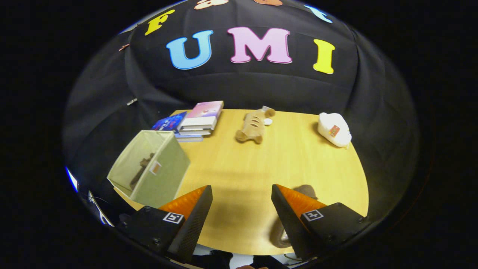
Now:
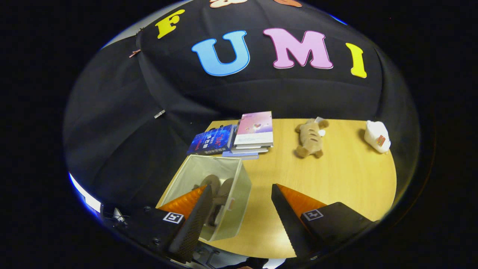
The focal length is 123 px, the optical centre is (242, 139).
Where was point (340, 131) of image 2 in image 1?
[291, 122]
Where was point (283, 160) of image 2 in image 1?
[223, 143]
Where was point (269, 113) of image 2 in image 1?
[220, 102]
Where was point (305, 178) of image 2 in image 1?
[240, 161]
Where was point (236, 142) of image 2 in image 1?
[183, 124]
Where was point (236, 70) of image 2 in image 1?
[198, 65]
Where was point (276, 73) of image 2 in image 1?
[233, 67]
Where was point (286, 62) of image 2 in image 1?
[243, 57]
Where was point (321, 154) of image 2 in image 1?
[261, 140]
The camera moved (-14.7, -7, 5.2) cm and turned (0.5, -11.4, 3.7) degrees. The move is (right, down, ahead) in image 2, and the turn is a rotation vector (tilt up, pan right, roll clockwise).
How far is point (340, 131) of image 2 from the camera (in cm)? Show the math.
In image 1: (291, 122)
Lens distortion: too large to triangulate
Depth by eye ≈ 49.8 cm
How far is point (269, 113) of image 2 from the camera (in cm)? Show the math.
In image 1: (220, 102)
Lens distortion: too large to triangulate
Depth by eye ≈ 63.7 cm
